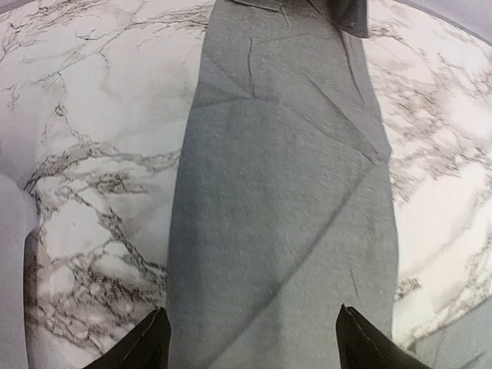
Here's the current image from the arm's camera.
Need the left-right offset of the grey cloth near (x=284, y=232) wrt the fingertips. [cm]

Right: 2.2 centimetres.

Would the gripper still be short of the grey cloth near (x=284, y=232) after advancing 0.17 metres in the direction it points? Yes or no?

No.

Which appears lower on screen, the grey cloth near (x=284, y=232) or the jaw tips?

The jaw tips.

